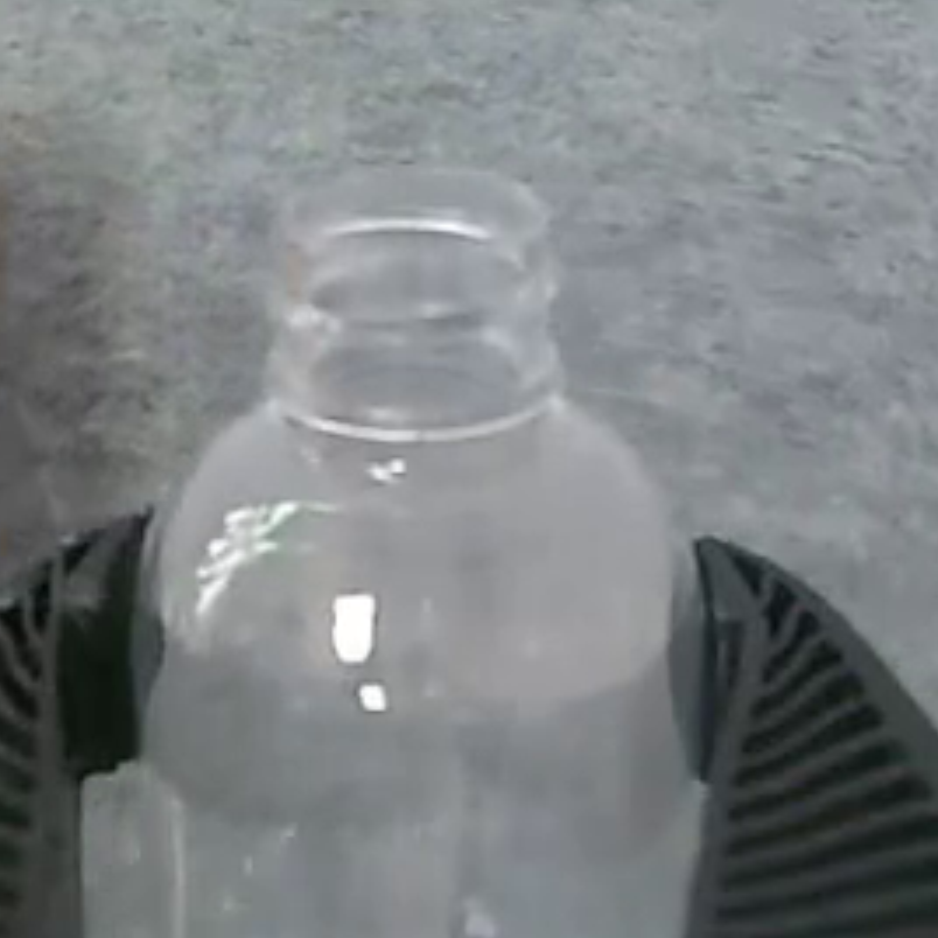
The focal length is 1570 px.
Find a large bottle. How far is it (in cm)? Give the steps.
Location: (418, 659)
Edges: (145, 628), (691, 628)
Size in pixels = 691 − 145 = 546 px
Actual size ≈ 4.0 cm
Depth = focal length × actual size / size in pixels = 1570 × 4.0 / 546 = 11.5 cm
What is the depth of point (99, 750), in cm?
11.3
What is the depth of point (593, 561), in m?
0.114
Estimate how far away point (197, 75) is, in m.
0.409
